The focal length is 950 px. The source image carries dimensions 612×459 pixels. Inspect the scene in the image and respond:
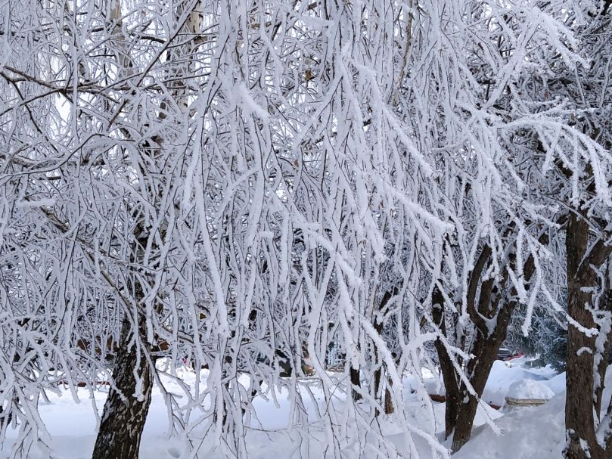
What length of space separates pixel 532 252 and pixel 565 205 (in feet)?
9.82

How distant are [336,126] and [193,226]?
76cm

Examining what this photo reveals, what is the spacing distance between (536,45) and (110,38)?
200cm

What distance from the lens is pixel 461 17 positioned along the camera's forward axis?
3.09 metres

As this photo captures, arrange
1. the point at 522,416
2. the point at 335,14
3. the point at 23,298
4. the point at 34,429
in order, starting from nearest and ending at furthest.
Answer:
the point at 335,14, the point at 34,429, the point at 23,298, the point at 522,416

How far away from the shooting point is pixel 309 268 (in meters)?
3.38

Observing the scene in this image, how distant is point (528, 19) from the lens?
117 inches

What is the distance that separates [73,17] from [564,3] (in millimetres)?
2590

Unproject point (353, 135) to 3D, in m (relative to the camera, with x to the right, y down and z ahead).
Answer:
(0.13, -0.25, 2.49)

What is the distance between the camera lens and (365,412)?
2924 mm

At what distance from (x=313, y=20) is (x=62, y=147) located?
275cm

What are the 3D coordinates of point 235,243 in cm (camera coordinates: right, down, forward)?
(-23, 5, 310)

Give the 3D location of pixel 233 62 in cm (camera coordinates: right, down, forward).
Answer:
(-19, -45, 254)

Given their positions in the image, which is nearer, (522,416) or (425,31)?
(425,31)

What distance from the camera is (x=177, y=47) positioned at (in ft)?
13.5

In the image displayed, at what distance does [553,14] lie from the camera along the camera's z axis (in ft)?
16.4

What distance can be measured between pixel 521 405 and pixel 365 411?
9.59 m

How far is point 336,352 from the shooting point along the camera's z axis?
304 centimetres

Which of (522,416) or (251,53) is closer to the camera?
(251,53)

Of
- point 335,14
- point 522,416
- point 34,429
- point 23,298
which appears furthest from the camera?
point 522,416

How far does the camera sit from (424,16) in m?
2.91

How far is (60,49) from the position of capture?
480 cm
